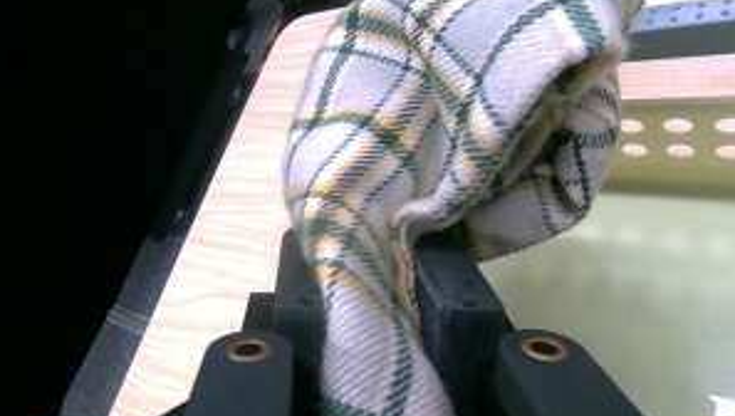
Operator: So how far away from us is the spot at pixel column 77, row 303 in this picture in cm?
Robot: About 121.2 cm
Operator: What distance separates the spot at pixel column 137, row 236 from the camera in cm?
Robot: About 135.3 cm
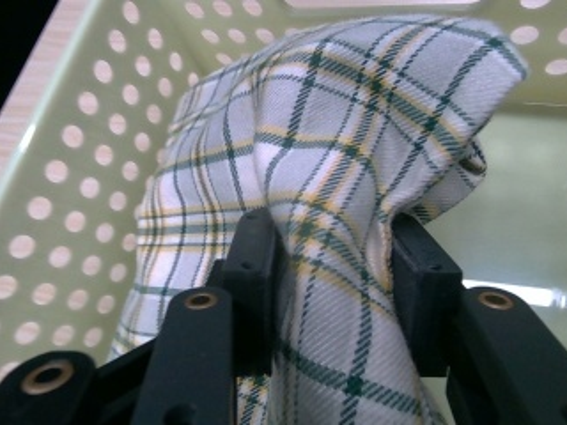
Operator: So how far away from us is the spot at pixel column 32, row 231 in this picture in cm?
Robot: About 14.2 cm
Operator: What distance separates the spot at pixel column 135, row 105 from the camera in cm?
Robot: About 17.3 cm
